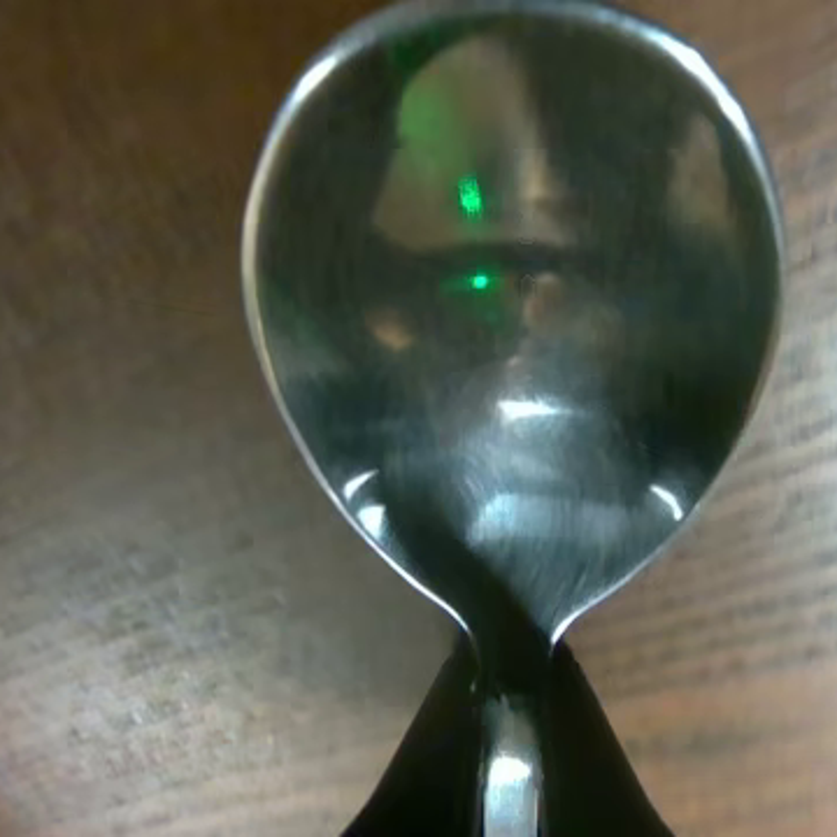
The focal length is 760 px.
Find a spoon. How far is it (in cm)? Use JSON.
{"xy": [517, 233], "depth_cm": 6.7}
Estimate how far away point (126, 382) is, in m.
0.07
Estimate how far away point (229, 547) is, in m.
0.09
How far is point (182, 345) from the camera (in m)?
0.07
